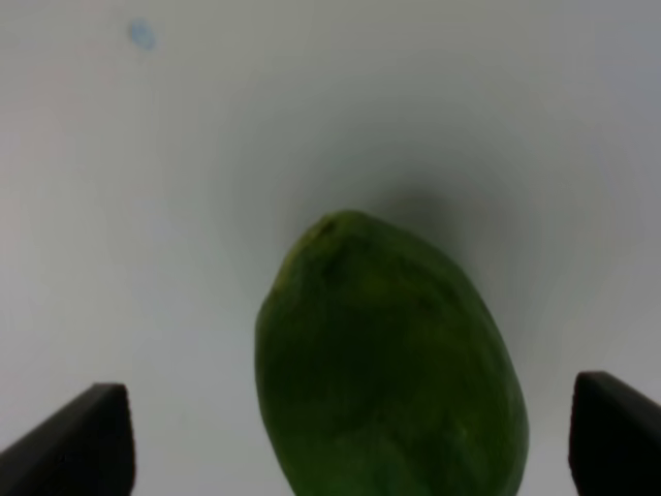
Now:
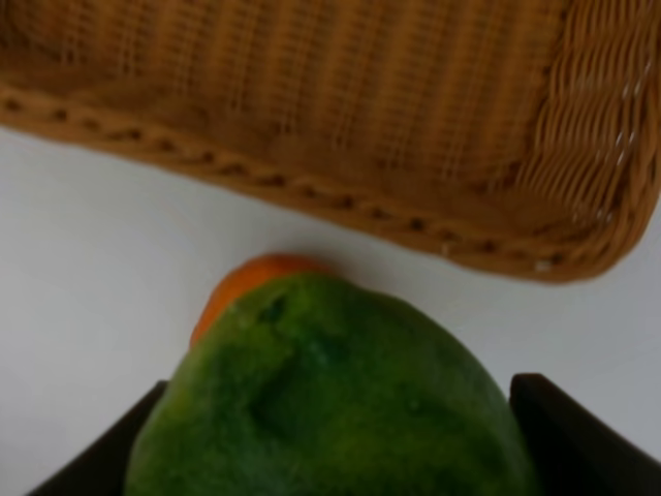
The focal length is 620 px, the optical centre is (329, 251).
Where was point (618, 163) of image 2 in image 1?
out of view
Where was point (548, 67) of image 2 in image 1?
out of view
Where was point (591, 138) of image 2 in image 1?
out of view
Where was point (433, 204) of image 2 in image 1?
out of view
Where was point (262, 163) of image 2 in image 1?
out of view
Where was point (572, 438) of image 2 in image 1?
on the gripper
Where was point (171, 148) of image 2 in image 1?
out of view
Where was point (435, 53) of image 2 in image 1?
out of view
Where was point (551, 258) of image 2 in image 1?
out of view
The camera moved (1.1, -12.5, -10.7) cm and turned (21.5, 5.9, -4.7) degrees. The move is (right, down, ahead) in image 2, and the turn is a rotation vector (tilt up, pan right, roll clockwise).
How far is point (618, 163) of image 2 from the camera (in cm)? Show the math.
Match in image 1: out of view, so can't triangulate
Estimated depth ≈ 23.4 cm
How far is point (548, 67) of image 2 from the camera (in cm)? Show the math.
Match in image 1: out of view, so can't triangulate
Estimated depth ≈ 27.9 cm
